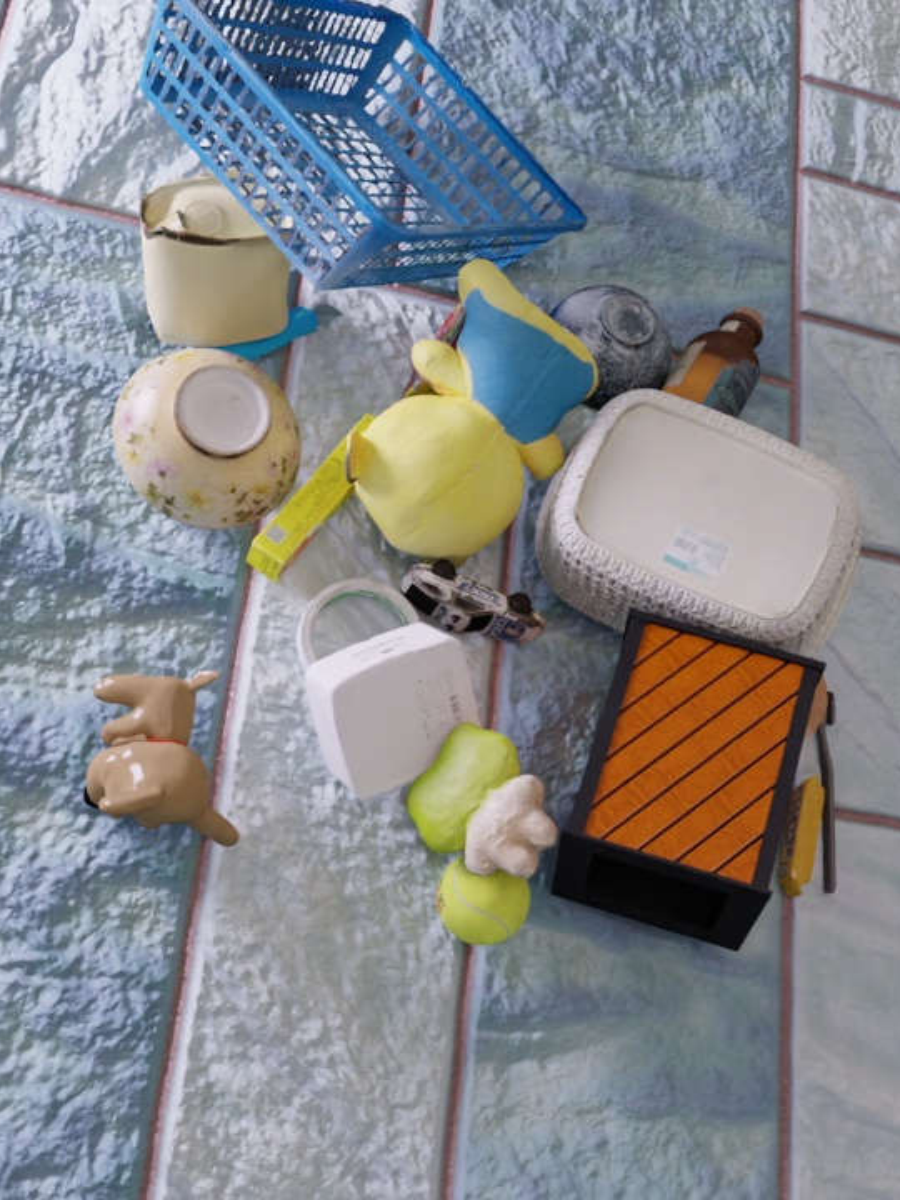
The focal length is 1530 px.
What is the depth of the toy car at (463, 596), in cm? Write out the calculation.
Edges: (403, 576), (541, 633)
Real size ~ 11.2 cm
Size in the image = sqrt((541 - 403)**2 + (633 - 576)**2) = 149 px
Depth = focal length * real size / size in the image = 1530 * 11.2 / 149 = 115.0 cm
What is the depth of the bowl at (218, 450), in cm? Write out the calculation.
Edges: (111, 438), (301, 438)
Real size ~ 14.1 cm
Size in the image = 301 - 111 = 190 px
Depth = focal length * real size / size in the image = 1530 * 14.1 / 190 = 113.5 cm
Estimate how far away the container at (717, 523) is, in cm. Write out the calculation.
Edges: (553, 476), (847, 593)
Real size ~ 23.9 cm
Size in the image = sqrt((847 - 553)**2 + (593 - 476)**2) = 316 px
Depth = focal length * real size / size in the image = 1530 * 23.9 / 316 = 115.7 cm
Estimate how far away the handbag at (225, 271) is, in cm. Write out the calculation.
Edges: (208, 174), (208, 347)
Real size ~ 13.1 cm
Size in the image = 347 - 174 = 173 px
Depth = focal length * real size / size in the image = 1530 * 13.1 / 173 = 115.9 cm
